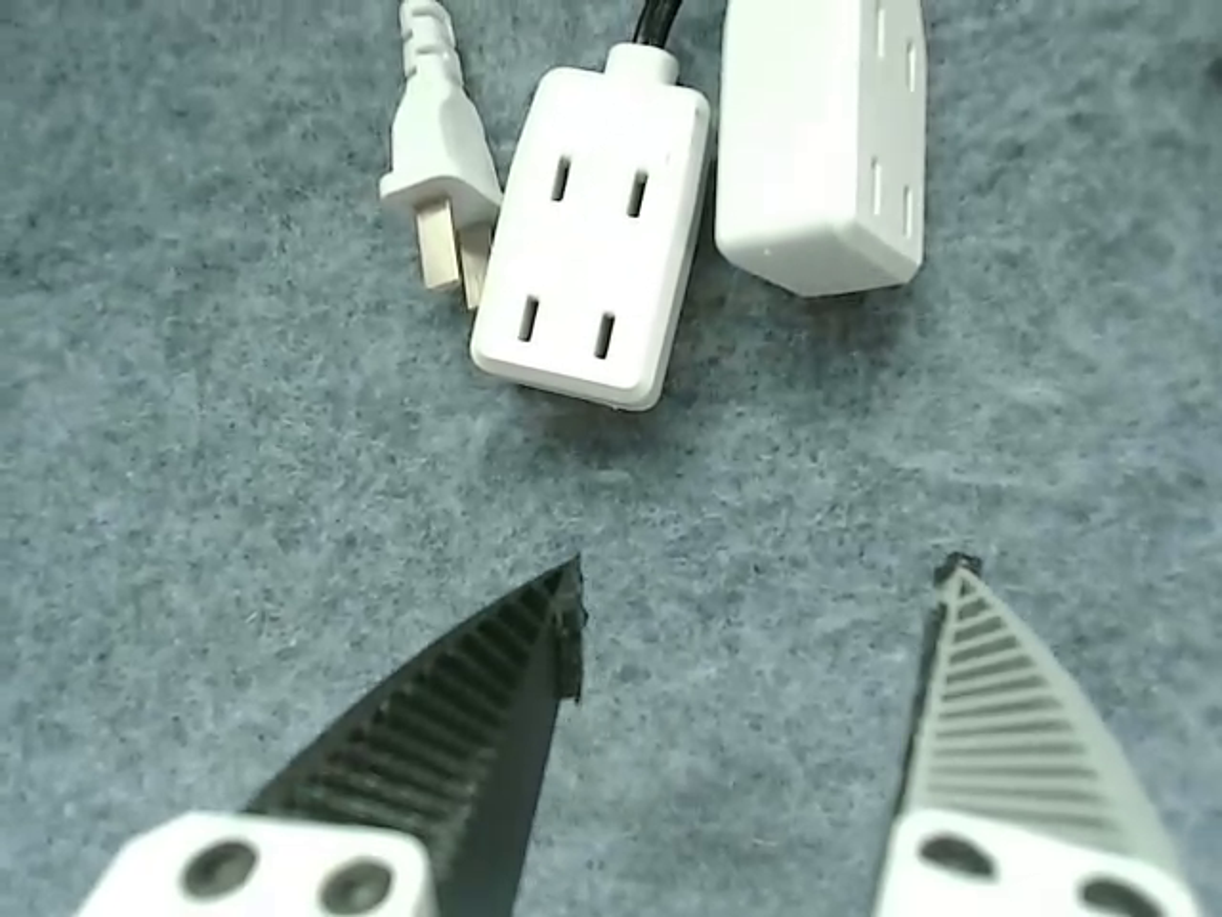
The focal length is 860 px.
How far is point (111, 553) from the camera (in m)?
0.17
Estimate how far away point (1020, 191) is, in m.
0.14
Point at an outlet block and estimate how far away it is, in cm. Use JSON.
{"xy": [587, 241], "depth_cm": 13.0}
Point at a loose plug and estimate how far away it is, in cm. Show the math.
Pixel: (443, 180)
Edge pixels: (392, 146), (491, 158)
Size in the image = √((491 − 392)² + (158 − 146)²) = 100 px
Real size ≈ 1.6 cm
Distance from the camera = focal length × real size ÷ size in the image = 860 × 1.6 ÷ 100 = 13.8 cm
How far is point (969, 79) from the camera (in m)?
0.14
